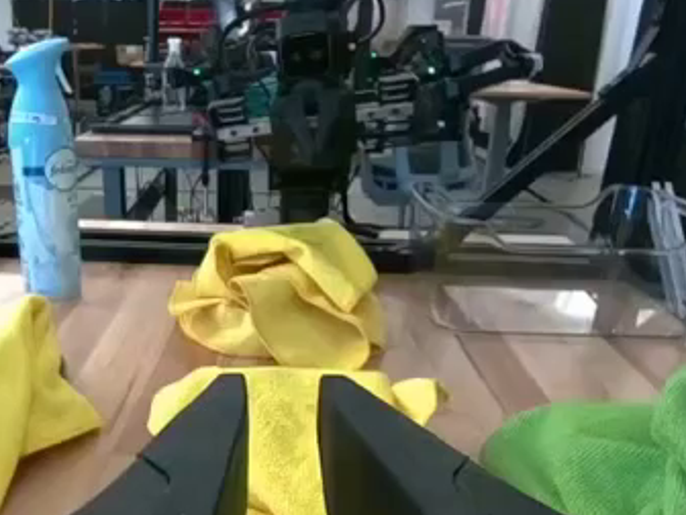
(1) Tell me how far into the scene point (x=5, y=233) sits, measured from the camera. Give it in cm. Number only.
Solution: 75.6
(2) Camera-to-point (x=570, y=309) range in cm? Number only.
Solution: 64.8
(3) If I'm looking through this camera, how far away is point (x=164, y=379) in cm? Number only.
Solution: 49.2
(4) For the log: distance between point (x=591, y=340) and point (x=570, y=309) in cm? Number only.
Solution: 3.3
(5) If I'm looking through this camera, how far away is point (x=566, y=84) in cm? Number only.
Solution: 468.8
